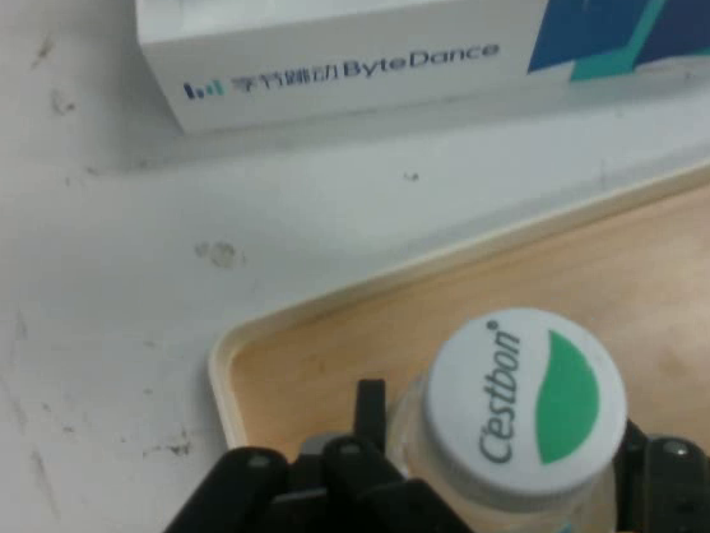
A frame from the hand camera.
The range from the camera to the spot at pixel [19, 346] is 37cm.
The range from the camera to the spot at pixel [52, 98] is 42cm.
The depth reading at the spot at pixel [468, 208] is 38cm.
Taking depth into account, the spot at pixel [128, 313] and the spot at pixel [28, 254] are 6cm apart.
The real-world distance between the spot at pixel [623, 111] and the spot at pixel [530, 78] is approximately 5cm.
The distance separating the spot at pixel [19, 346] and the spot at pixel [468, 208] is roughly 23cm.
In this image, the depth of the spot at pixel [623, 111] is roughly 40cm.
